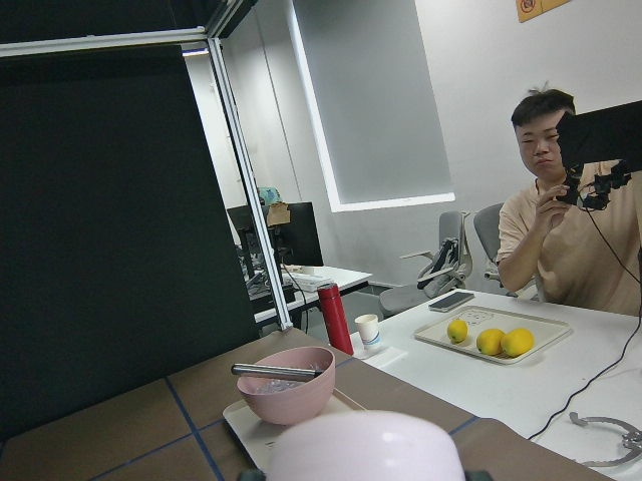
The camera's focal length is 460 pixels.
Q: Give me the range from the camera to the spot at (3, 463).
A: 101.9 cm
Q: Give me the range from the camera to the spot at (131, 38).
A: 123.1 cm
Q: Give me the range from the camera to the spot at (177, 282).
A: 136.0 cm
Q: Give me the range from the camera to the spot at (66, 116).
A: 122.2 cm
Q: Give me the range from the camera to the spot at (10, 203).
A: 116.4 cm
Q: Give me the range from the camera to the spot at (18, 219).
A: 117.2 cm
